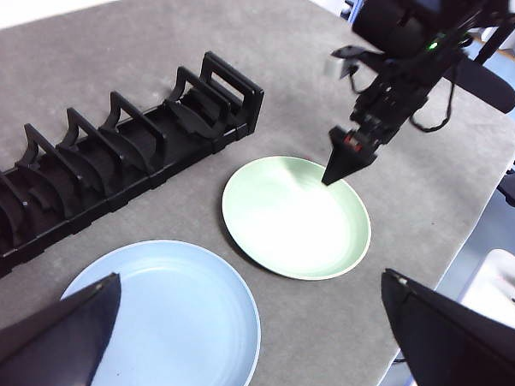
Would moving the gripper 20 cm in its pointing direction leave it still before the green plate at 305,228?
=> yep
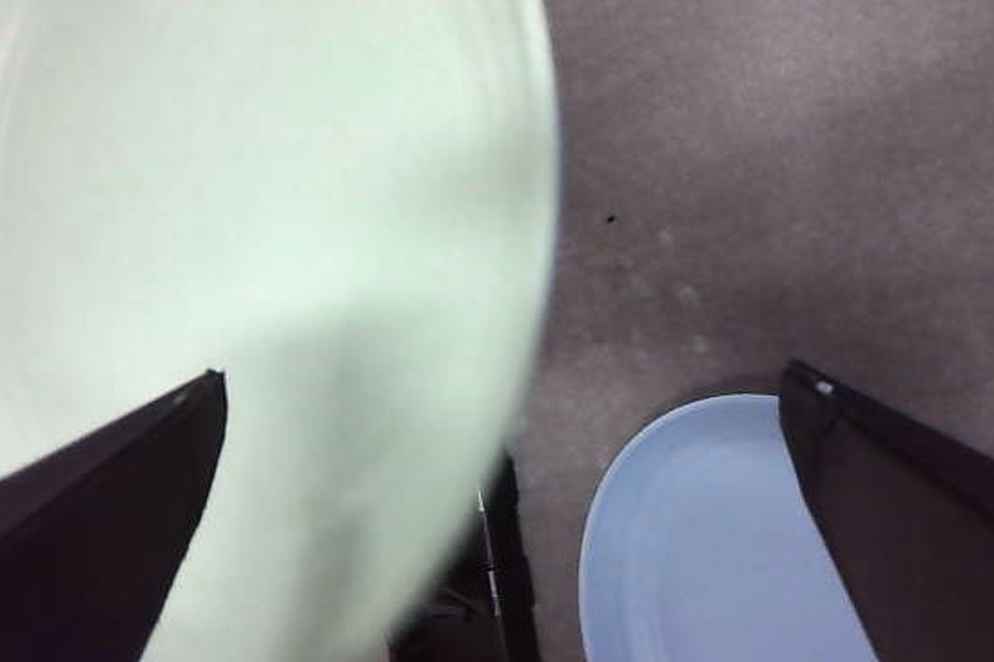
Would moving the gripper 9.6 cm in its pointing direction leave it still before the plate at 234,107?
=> nope
